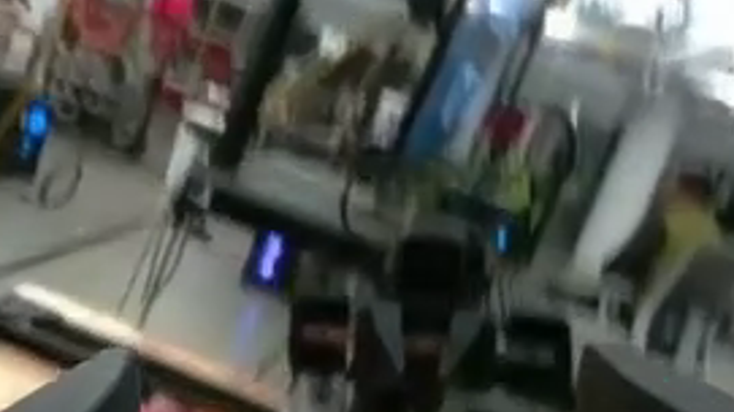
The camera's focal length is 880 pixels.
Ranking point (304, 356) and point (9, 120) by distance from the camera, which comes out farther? Point (9, 120).
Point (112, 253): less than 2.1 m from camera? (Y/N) N.
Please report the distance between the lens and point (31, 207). Around 4.63 m.
